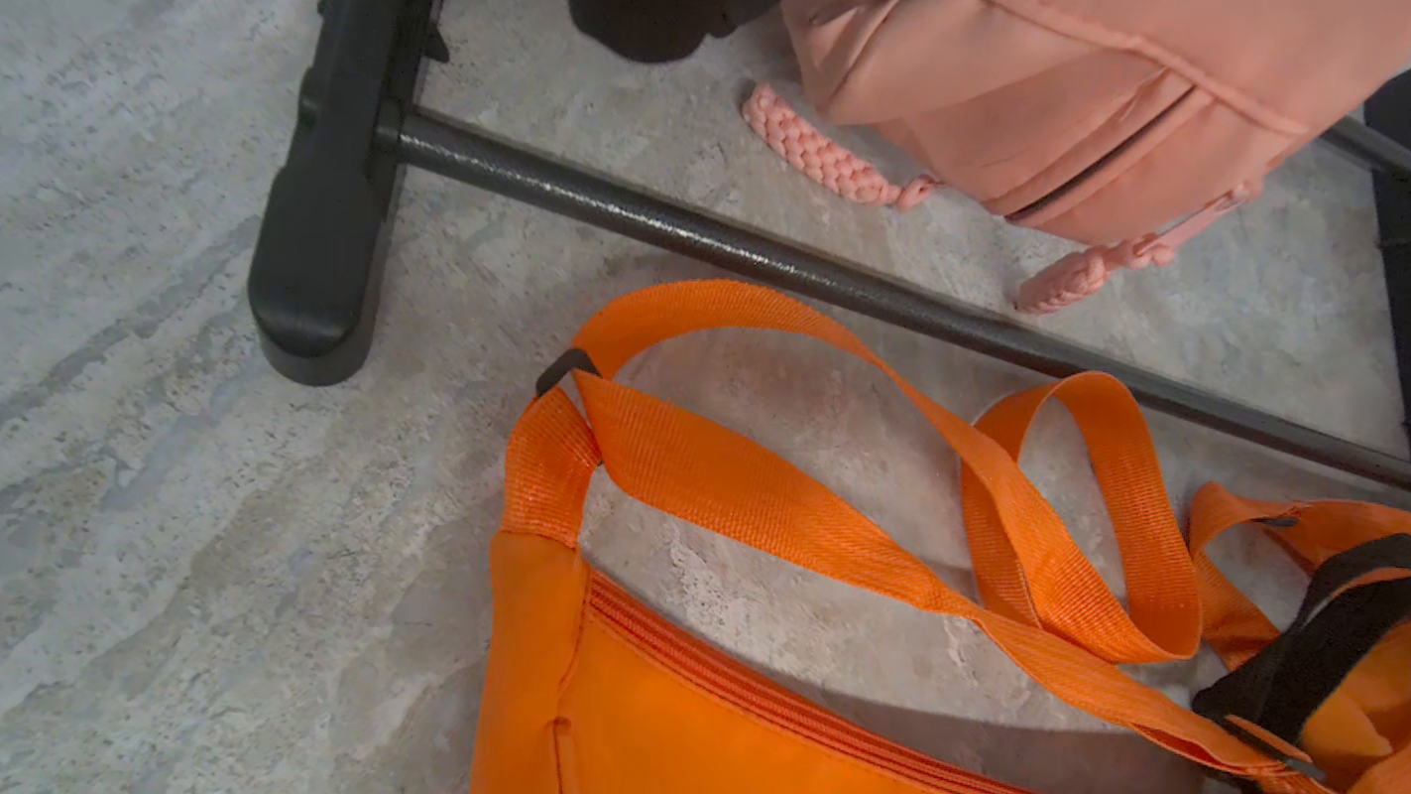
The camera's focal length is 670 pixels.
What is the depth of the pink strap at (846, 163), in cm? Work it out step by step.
Physical span ≈ 7.4 cm
Endpoints: (742, 106), (918, 203)
Span in pixels = √((918 - 742)² + (203 - 106)²) = 201 px
Depth = focal length × physical span / span in pixels = 670 × 7.4 / 201 = 24.7 cm
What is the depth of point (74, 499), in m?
0.16
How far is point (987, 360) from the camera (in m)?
0.27
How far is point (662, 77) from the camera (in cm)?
23.7
